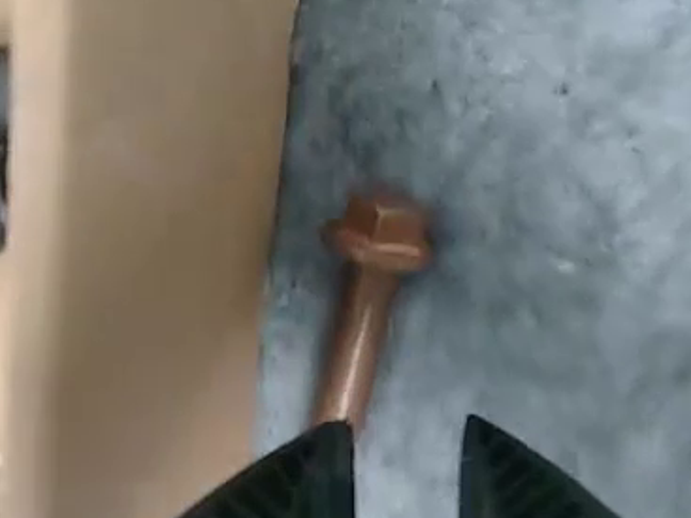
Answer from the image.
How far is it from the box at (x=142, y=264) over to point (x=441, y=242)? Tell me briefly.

Roughly 5.7 cm.

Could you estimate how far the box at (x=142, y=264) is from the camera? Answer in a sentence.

I'd say 11.8 cm.

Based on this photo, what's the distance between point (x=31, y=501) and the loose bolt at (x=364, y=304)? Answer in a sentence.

It's about 6.2 cm.

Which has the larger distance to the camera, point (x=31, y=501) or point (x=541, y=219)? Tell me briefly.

Farther: point (x=541, y=219)

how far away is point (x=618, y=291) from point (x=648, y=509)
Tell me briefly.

~4.0 cm

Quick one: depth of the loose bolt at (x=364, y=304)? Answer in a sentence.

It's 14.6 cm away.

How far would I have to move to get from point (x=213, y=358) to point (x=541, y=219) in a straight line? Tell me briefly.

About 6.1 cm apart.

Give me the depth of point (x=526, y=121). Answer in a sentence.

It's about 14.5 cm away.

